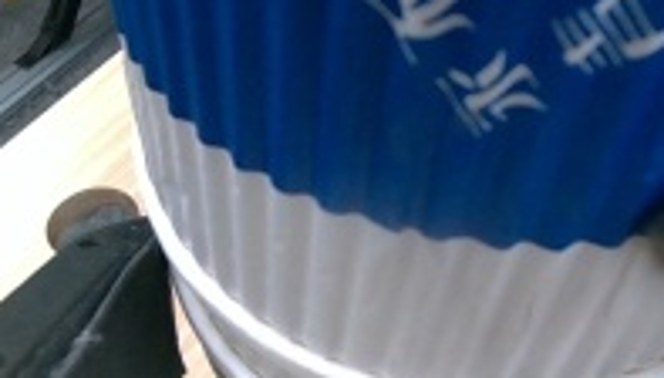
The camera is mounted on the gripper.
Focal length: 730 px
[request] I'd like the distance from the camera to the blue cup near <449, 8>.
[A] 23mm
[B] 40mm
[C] 69mm
[D] 13mm
[reply] B
[request] What's the camera's distance to pixel <621, 369>?
[A] 131mm
[B] 288mm
[C] 60mm
[reply] C
[request] Between pixel <497, 231> and pixel <96, 102>, what's closest to the camera?
[A] pixel <96, 102>
[B] pixel <497, 231>
[reply] B
[request] Range to pixel <345, 116>?
[A] 91mm
[B] 46mm
[C] 24mm
[D] 179mm
[reply] B
[request] What distance is pixel <382, 183> from the camera at?
[A] 49mm
[B] 30mm
[reply] A
[request] Measure how far the blue cup near <449, 8> and pixel <571, 241> are from each other. Give it in millimeters.
[reply] 18mm.
[request] Guess how far pixel <554, 187> is from the lens.
[A] 4mm
[B] 21mm
[C] 46mm
[D] 10mm
[reply] C
